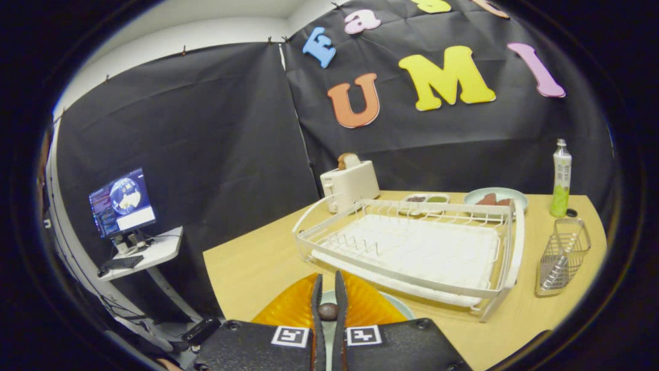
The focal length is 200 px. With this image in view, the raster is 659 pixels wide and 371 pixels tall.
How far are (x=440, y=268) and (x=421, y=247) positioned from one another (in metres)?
0.087

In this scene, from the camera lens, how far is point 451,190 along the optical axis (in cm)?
71.6

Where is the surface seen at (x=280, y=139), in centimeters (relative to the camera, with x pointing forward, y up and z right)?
(113.3, 32.3, -29.3)

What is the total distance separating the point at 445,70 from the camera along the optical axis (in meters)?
0.547

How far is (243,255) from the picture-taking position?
0.505 metres

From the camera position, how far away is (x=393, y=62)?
2.246ft

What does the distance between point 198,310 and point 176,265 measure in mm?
422

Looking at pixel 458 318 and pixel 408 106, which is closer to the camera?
pixel 458 318

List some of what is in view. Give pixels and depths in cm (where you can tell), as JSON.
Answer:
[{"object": "wooden worktop", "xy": [251, 264], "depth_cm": 44.5}, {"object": "pale plate", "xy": [398, 304]}, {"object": "white dish rack", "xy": [421, 248], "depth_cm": 33.8}, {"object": "green bottle", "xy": [561, 180]}, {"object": "orange mat", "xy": [294, 305]}, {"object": "monitor", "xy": [122, 201]}]

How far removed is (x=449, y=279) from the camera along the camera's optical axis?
0.721ft

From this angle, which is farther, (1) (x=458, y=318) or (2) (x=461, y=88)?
(2) (x=461, y=88)

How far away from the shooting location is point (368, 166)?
0.713 m

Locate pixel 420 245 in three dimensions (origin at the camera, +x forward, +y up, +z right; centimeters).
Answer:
(35.6, -13.9, 18.7)

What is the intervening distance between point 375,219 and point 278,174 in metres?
0.749

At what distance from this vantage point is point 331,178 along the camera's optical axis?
66.2 cm

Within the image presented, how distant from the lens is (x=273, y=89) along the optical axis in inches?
42.90

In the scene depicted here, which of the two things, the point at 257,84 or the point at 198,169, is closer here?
the point at 198,169

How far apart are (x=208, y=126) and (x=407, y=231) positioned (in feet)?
3.637
